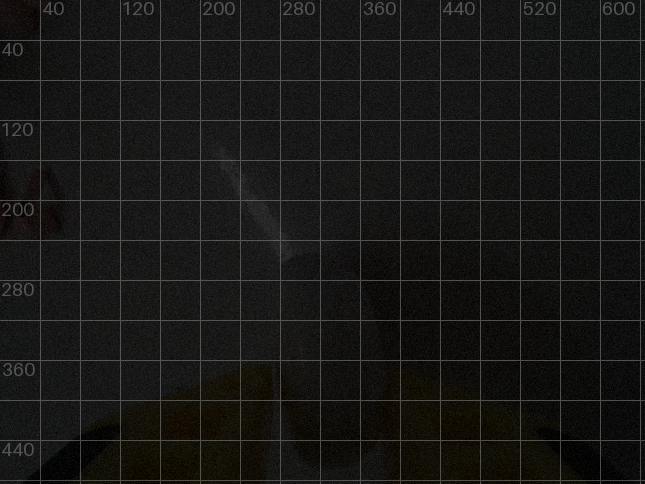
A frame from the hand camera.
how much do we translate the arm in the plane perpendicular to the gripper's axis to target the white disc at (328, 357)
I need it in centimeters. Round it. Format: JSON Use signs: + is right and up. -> {"right_cm": 0, "up_cm": 2}
